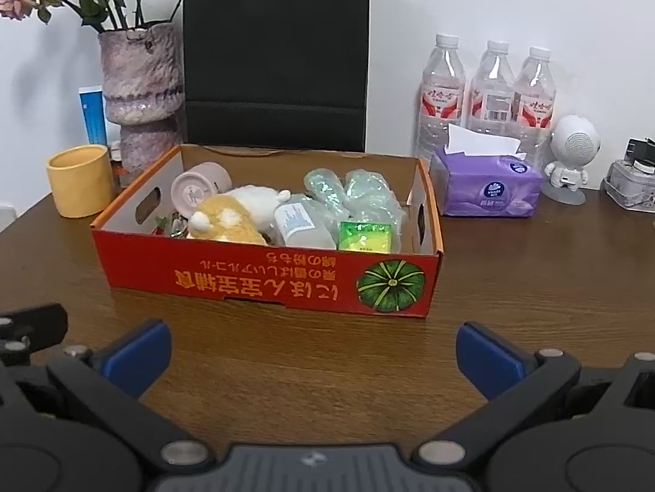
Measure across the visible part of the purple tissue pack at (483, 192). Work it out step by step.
Physical size ≈ 8.2 cm
Endpoints: (481, 216), (488, 155)
Size in pixels = √((488 - 481)² + (216 - 155)²) = 61 px
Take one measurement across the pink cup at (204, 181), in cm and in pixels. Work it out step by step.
Physical size ≈ 7.0 cm
Endpoints: (173, 203), (224, 168)
Size in pixels = √((224 - 173)² + (203 - 168)²) = 62 px
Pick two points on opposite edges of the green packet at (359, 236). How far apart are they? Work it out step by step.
Physical size ≈ 5.1 cm
Endpoints: (339, 235), (392, 238)
Size in pixels = √((392 - 339)² + (238 - 235)²) = 53 px
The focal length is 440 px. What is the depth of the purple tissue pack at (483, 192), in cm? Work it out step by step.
Depth = focal length · physical size / size in pixels = 440 · 8.2 / 61 = 59.1 cm
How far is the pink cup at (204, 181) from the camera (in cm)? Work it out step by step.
Depth = focal length · physical size / size in pixels = 440 · 7.0 / 62 = 49.7 cm
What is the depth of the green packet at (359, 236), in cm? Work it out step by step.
Depth = focal length · physical size / size in pixels = 440 · 5.1 / 53 = 42.3 cm
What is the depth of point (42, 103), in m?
0.771
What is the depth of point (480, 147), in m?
0.576
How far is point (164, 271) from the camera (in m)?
0.402
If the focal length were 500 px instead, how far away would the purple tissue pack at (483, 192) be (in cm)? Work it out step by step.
Depth = focal length · physical size / size in pixels = 500 · 8.2 / 61 = 67.2 cm
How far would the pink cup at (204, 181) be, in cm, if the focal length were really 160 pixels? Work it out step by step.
Depth = focal length · physical size / size in pixels = 160 · 7.0 / 62 = 18.1 cm
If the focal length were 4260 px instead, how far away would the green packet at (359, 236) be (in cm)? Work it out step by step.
Depth = focal length · physical size / size in pixels = 4260 · 5.1 / 53 = 409.9 cm
